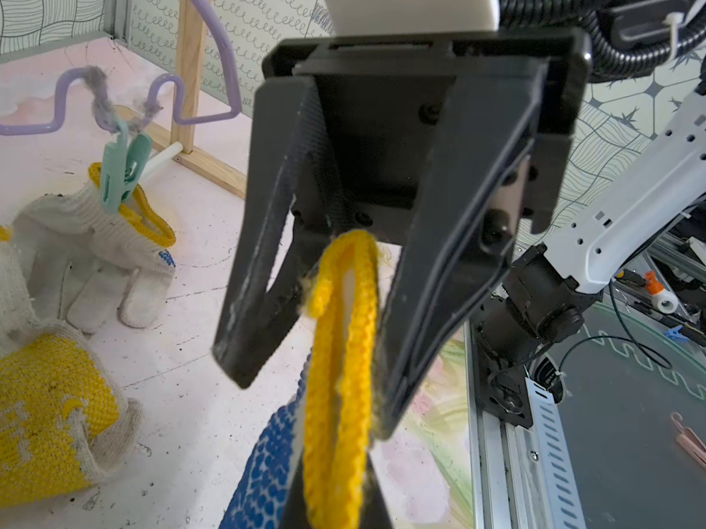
What distance separates the surface at 676,193 from the camera in cm? Leave out the unit. 36.0
How far is the surface at 25,1 from me, looking through this camera in cm? Leave out the unit. 50.7
How long would a straight line from the surface at 427,197 to the surface at 676,193 be in cm? Leave out the unit. 38.2
How far apart, point to point, are the surface at 179,261 and the surface at 94,476 in cm? Leave out the unit. 21.5
